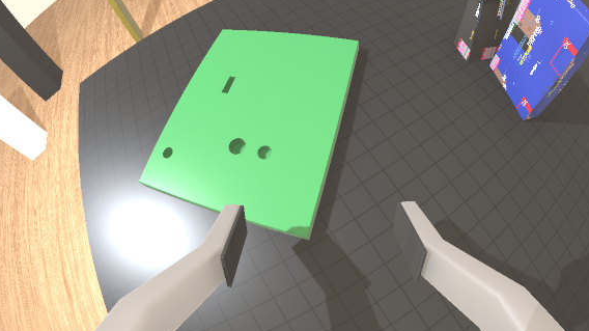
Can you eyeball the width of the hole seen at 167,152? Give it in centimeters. 0.8
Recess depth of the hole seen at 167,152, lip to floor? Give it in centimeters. 0.6
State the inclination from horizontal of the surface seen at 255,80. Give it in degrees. 0
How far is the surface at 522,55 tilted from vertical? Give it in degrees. 0
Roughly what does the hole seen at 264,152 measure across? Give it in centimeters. 0.9
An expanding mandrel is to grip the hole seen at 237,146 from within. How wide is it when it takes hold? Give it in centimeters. 1.2
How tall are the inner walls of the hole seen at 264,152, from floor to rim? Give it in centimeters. 0.5
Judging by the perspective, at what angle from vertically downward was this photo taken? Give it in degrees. 25
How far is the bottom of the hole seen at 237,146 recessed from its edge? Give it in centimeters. 0.7
